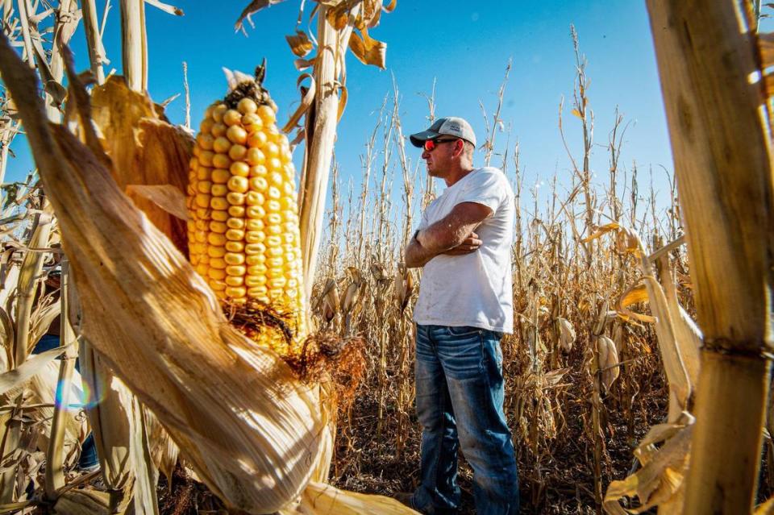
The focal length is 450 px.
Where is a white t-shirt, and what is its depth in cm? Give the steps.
Position in the image: (475, 270)
Edges: (460, 325), (488, 167)
Apparent size = √((488 − 460)² + (325 − 167)²) = 160 px
Physical size ≈ 62.0 cm
Distance from the camera = focal length × physical size ÷ apparent size = 450 × 62.0 ÷ 160 = 174.4 cm
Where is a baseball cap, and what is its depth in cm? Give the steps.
Position in the image: (445, 129)
Edges: (409, 136), (472, 127)
Apparent size = √((472 − 409)² + (136 − 127)²) = 64 px
Physical size ≈ 27.9 cm
Distance from the camera = focal length × physical size ÷ apparent size = 450 × 27.9 ÷ 64 = 196.2 cm
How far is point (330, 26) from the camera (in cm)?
87.4
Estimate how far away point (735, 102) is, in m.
0.469
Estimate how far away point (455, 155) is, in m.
1.966
